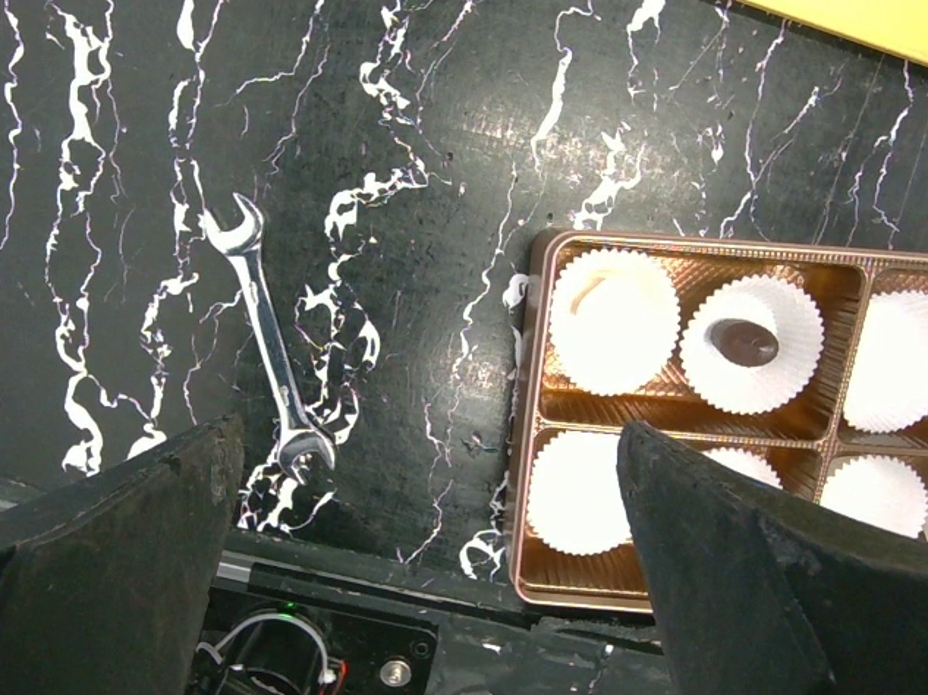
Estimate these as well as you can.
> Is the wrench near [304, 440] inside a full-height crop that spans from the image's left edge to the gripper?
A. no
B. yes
B. yes
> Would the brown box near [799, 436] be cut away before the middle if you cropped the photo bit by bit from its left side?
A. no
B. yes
A. no
